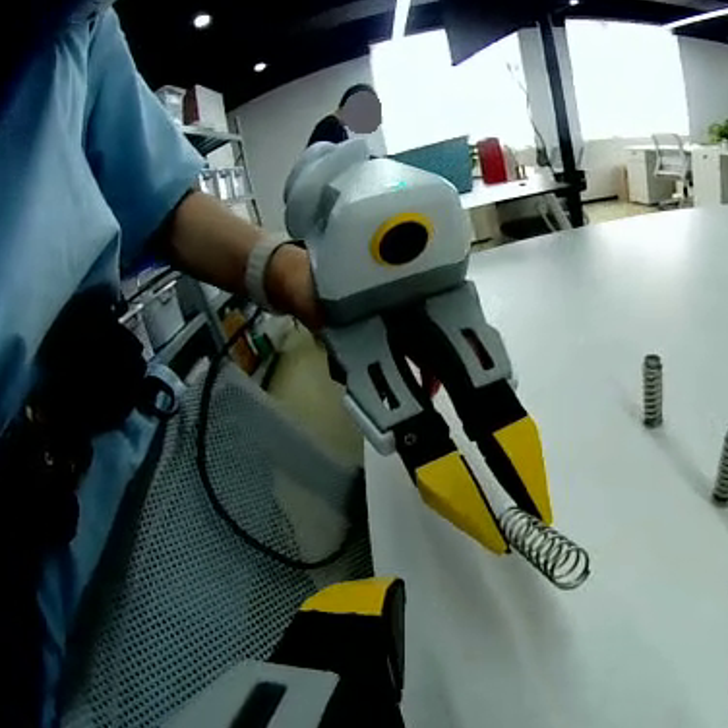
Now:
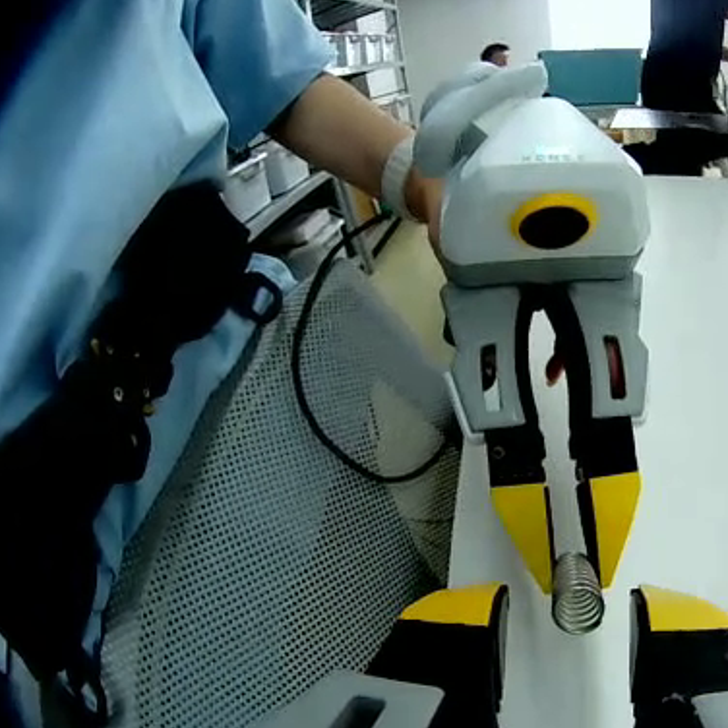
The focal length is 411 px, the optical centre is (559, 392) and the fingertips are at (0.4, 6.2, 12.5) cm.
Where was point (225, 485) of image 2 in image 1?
[154, 576]
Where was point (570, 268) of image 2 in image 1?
[421, 281]
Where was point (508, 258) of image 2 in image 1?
[372, 283]
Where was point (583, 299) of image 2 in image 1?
[436, 309]
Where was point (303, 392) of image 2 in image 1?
[211, 485]
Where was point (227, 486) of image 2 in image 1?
[157, 578]
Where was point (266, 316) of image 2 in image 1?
[167, 412]
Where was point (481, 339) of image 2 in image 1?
[366, 361]
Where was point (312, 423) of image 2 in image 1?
[225, 515]
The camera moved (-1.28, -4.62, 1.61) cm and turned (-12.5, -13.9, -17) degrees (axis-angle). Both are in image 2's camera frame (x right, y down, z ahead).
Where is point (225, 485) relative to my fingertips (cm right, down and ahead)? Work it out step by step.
In image 1: (154, 576)
Lens distortion: noticeable, but triangulation still works here
Without the rotation = (154, 576) rotated by (12.5, 13.9, 17) degrees = (309, 370)
Shift in y = 370 - 485 = -115 px
Pixels from centre = 370 - 392 = -22 px
Depth = (focal length × move down - pixels from centre × move ahead) / shift = (411 × (-4.62) - (-22) × 1.61) / (-115) = (-1898.82 - (-35.42)) / (-115) = -1863.4 / (-115) = 16.2 cm
Right of the camera ≈ -17.9 cm
Down from the camera ≈ 4.9 cm
From the fingertips = (right, down, depth) - fingertips = (-17.9, 4.9, 16.2) - (0.4, 6.2, 12.5) = (-18.3, -1.3, 3.7) cm
Between the fingers? no
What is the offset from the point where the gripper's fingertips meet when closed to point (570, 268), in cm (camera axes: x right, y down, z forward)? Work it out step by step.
In image 1: (421, 281)
Lens distortion: too large to triangulate
Depth ≈ 15.0 cm
Right of the camera ≈ 0.4 cm
Down from the camera ≈ -4.7 cm
From the fingertips = (right, down, depth) - fingertips = (0.4, -4.7, 15.0) - (0.4, 6.2, 12.5) = (0.0, -10.9, 2.5) cm
Between the fingers? no
